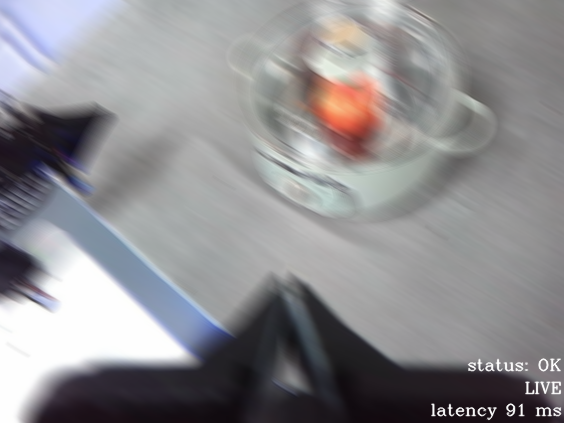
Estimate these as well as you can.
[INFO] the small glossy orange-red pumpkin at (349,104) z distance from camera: 47 cm
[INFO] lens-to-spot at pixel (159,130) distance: 65 cm
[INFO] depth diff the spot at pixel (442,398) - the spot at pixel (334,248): -46 cm
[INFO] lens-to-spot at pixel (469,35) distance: 62 cm
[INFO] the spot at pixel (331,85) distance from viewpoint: 47 cm
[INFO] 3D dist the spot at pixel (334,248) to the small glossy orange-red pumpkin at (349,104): 18 cm
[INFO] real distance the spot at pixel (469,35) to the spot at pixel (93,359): 70 cm
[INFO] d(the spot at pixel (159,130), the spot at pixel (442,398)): 66 cm
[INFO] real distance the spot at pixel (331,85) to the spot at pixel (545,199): 29 cm
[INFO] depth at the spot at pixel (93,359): 50 cm
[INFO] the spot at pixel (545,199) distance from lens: 49 cm
